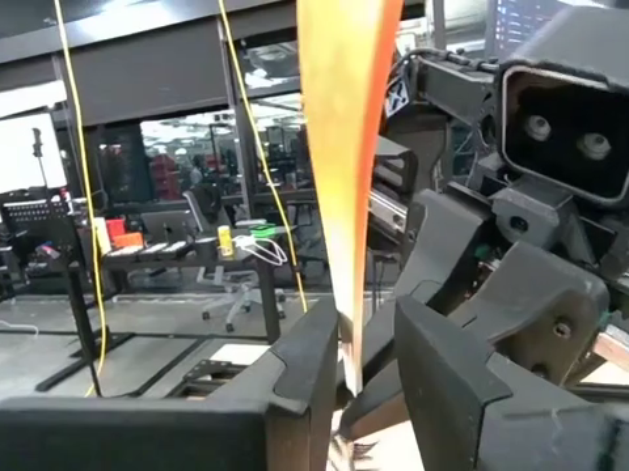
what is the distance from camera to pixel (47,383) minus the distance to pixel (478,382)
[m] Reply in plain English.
Approximately 2.63 metres.

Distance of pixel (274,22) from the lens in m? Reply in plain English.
3.36 metres, roughly.

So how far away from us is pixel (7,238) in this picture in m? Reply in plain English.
Maybe 2.33 metres.

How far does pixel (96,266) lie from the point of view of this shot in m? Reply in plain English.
I'd estimate 2.21 metres.

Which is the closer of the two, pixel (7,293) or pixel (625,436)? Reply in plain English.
Pixel (625,436) is closer.

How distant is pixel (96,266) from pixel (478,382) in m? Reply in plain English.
Roughly 2.44 metres.

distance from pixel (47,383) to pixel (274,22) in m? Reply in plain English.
It's about 3.04 metres.

